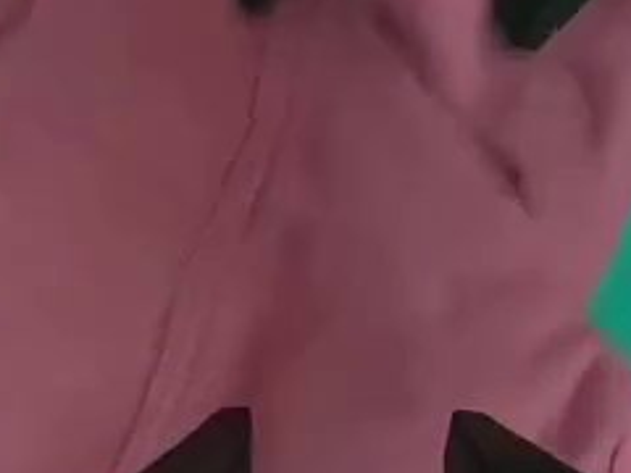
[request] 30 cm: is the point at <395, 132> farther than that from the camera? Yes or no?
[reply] no
